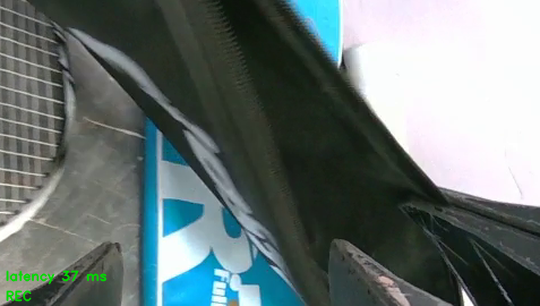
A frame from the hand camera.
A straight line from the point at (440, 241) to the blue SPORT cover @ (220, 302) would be 17.2 cm long.
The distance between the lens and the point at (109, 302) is 12.4 cm.
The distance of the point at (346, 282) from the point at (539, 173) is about 61.6 cm.
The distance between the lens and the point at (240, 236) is 39.0 cm.
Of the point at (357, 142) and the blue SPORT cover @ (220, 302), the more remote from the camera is the blue SPORT cover @ (220, 302).
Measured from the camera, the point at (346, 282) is 12.3 cm away.
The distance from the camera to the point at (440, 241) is 26.3 cm.
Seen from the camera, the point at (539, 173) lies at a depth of 64.8 cm.
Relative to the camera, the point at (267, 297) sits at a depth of 39.9 cm.
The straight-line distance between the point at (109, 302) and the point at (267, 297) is 28.9 cm.
